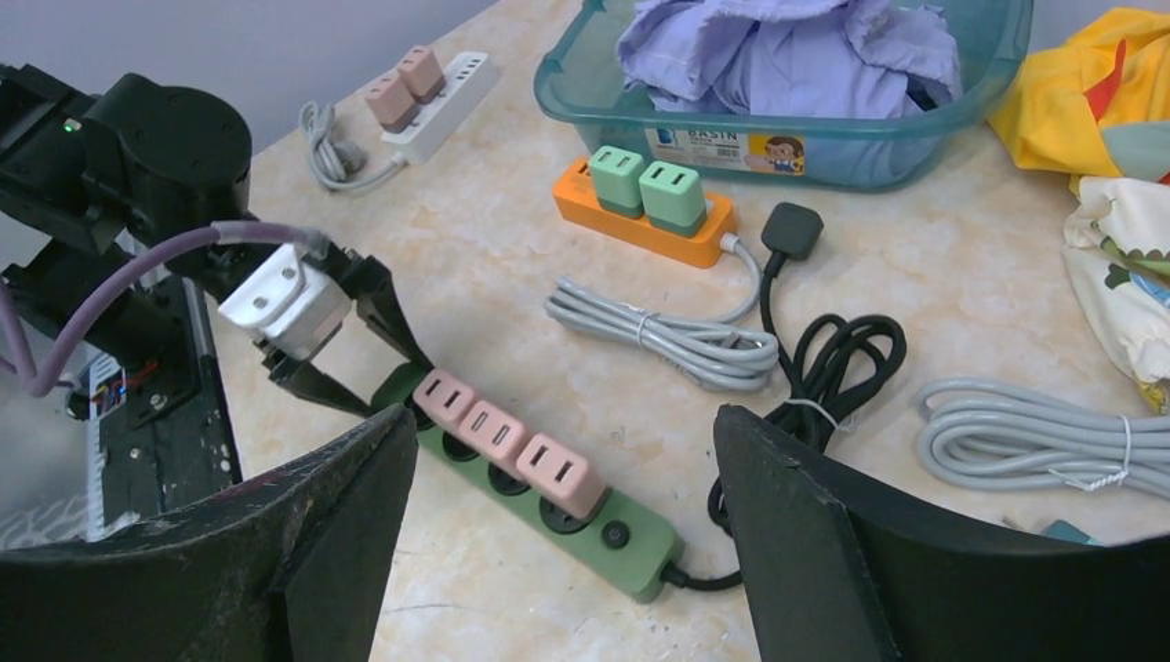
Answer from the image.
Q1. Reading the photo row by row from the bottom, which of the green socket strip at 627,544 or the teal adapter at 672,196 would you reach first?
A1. The green socket strip

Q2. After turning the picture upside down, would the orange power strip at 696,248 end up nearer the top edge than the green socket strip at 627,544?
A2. No

